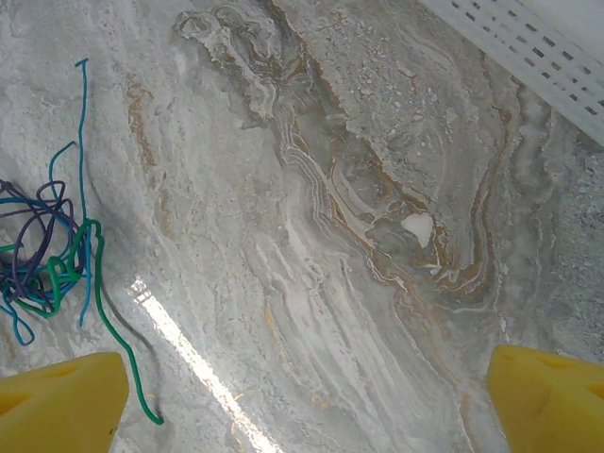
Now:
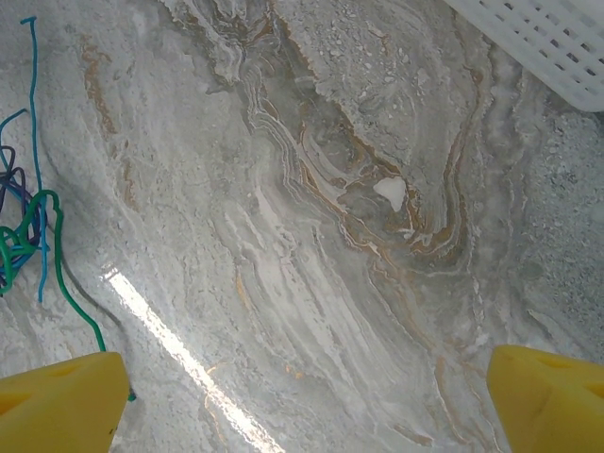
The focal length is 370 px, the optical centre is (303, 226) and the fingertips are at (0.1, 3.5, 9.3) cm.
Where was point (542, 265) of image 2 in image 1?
[571, 305]
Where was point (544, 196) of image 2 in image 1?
[573, 236]
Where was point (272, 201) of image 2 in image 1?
[301, 234]
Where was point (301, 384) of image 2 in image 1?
[326, 415]
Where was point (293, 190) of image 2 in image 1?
[322, 224]
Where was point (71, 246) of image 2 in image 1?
[110, 272]
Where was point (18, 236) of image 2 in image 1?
[65, 264]
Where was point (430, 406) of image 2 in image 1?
[455, 443]
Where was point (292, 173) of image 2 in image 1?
[321, 207]
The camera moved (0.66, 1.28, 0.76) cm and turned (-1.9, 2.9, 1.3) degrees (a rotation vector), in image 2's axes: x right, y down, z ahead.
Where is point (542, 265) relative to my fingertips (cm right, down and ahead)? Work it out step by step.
Same point in image 1: (571, 305)
Lens distortion: small
Without the rotation = (571, 305) rotated by (1.9, -2.9, -1.3) degrees = (543, 284)
Disparity in y = 284 - 265 = 19 px
Pixels from centre = 284 - 226 = 58 px
Depth = (focal length × move down - pixels from centre × move ahead) / disparity = (370 × 1.28 - 58 × 0.76) / 19 = (473.6 - 44.08) / 19 = 429.52 / 19 = 22.6 cm
Right of the camera ≈ 14.8 cm
Down from the camera ≈ 2.4 cm
From the fingertips = (right, down, depth) - fingertips = (14.8, 2.4, 22.6) - (0.1, 3.5, 9.3) = (14.7, -1.1, 13.3) cm
If I closed now, would that point be between the fingertips? no
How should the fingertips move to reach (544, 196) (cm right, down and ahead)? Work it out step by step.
Same point in image 1: (573, 236)
Lens distortion: small
Without the rotation = (573, 236) rotated by (1.9, -2.9, -1.3) degrees = (545, 218)
Disparity in y = 218 - 196 = 22 px
Pixels from centre = 218 - 226 = -8 px
Depth = (focal length × move down - pixels from centre × move ahead) / disparity = (370 × 1.28 - (-8) × 0.76) / 22 = (473.6 - (-6.08)) / 22 = 479.68 / 22 = 21.8 cm
Right of the camera ≈ 14.4 cm
Down from the camera ≈ -1.8 cm
From the fingertips = (right, down, depth) - fingertips = (14.4, -1.8, 21.8) - (0.1, 3.5, 9.3) = (14.3, -5.3, 12.5) cm
If I closed now, would that point be between the fingertips? no
